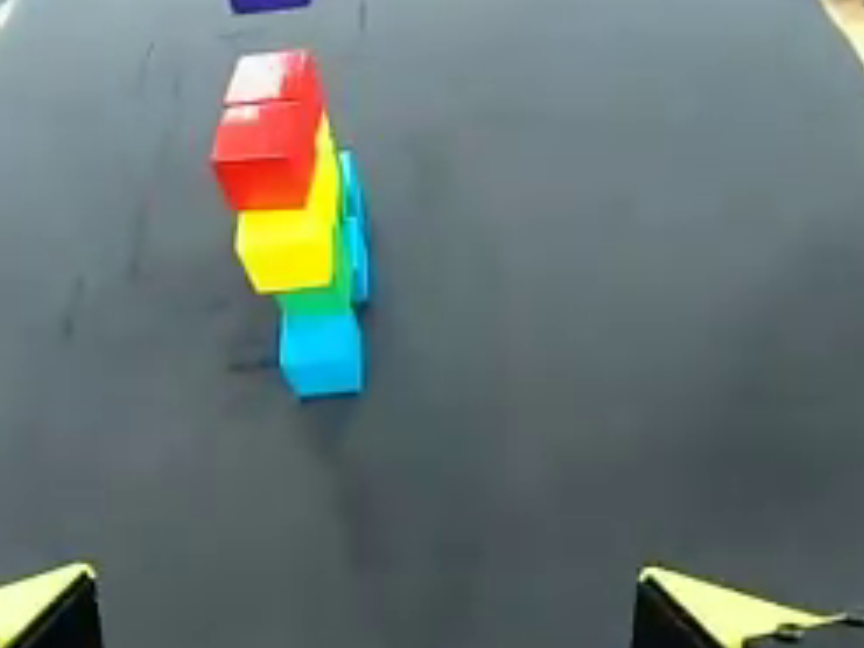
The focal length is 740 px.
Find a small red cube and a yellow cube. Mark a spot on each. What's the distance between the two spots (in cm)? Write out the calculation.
Small red cube: pixel (264, 145), depth ≈ 25.9 cm
Yellow cube: pixel (285, 243), depth ≈ 27.2 cm
Gap in the image plane ≈ 3.5 cm
Depth gap = 27.2 − 25.9 = 1.3 cm
Distance = √(gap in the image plane² + depth gap²) = √(3.5² + 1.3²) = 3.7 cm
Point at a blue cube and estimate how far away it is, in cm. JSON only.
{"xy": [323, 362], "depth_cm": 31.2}
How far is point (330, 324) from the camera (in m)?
0.317
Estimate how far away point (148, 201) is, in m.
0.424
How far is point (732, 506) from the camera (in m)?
0.271
